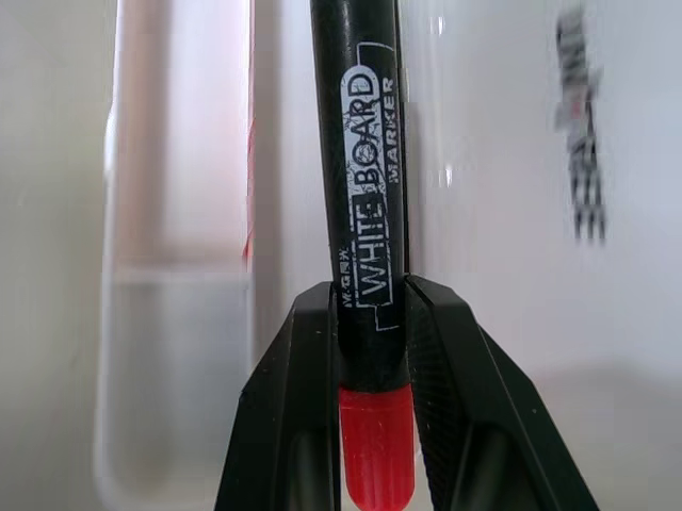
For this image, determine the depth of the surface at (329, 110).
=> 88 mm, roughly.
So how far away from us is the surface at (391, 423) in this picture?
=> It's roughly 98 mm from the lens.
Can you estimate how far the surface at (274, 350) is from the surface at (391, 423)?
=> 42 mm or so.
